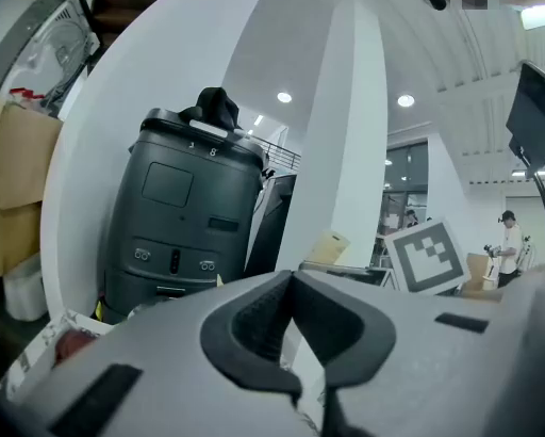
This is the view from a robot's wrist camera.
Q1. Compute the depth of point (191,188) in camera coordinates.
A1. ~20.5 inches.

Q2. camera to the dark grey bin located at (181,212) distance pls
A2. ~20.4 inches.

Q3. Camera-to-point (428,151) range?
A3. ~135.7 inches.

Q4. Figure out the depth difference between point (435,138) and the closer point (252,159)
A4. ~100.6 inches.

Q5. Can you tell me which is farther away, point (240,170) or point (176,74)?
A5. Point (176,74).

